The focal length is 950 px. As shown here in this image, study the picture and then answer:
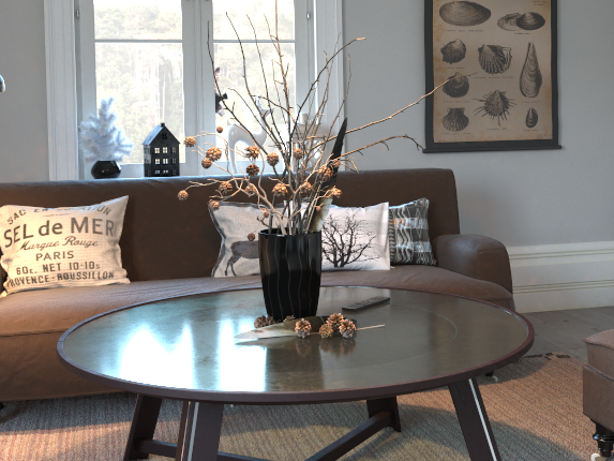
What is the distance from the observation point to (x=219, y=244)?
4081mm

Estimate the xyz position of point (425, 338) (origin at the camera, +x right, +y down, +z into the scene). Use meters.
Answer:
(0.31, 0.28, 2.53)

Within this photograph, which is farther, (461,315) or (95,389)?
(95,389)

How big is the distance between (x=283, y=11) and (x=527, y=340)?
2753 millimetres

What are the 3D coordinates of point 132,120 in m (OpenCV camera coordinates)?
(-0.85, -0.53, 4.63)

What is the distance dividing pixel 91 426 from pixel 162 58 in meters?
1.95

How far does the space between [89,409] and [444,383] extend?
1864 mm

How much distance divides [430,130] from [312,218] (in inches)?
93.6

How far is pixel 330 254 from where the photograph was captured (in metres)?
3.88

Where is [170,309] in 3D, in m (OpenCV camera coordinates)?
(-0.42, 0.24, 3.00)

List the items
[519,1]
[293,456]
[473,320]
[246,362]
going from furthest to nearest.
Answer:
[519,1] > [293,456] > [473,320] > [246,362]

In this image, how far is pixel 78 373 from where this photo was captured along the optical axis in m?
2.31

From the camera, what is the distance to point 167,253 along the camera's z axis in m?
4.03

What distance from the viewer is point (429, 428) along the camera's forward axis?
10.7ft

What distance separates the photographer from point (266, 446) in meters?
3.16

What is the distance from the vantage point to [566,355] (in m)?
4.17

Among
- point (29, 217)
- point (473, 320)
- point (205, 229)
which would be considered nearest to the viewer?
point (473, 320)

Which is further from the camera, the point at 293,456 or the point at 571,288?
the point at 571,288

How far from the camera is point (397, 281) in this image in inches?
145

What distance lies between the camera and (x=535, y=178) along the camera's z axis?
5087 mm

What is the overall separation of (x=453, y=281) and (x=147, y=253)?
4.19ft

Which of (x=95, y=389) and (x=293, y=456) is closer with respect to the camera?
(x=293, y=456)

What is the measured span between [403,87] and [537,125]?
0.77 meters
